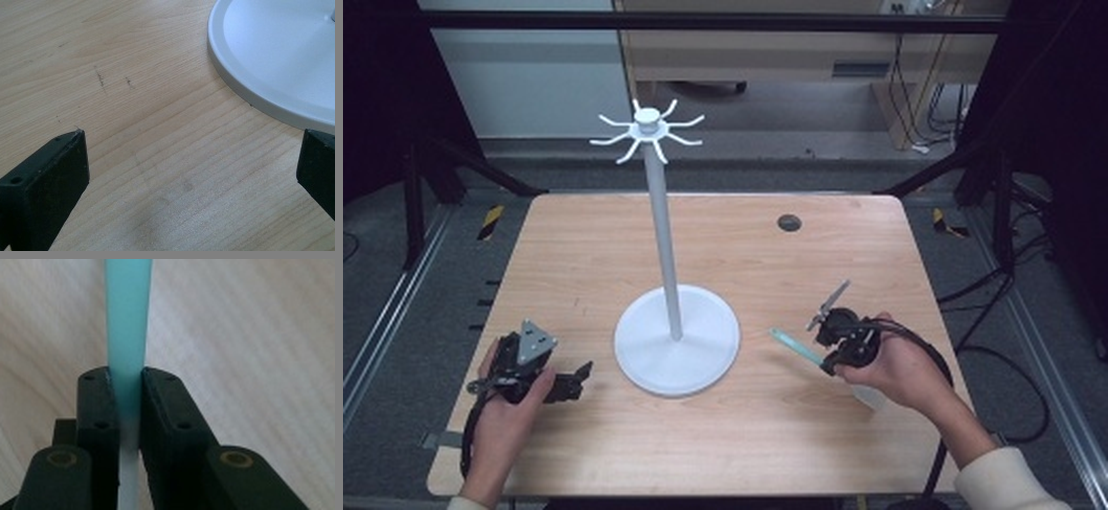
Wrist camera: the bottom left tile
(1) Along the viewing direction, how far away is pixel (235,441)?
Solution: About 15.9 cm.
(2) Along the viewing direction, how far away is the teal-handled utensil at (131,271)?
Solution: About 8.2 cm.
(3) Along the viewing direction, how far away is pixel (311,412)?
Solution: About 16.4 cm.
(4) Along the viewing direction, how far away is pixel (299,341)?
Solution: About 16.0 cm.
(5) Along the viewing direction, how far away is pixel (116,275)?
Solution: About 8.2 cm.
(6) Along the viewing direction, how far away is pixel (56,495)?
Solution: About 5.9 cm.
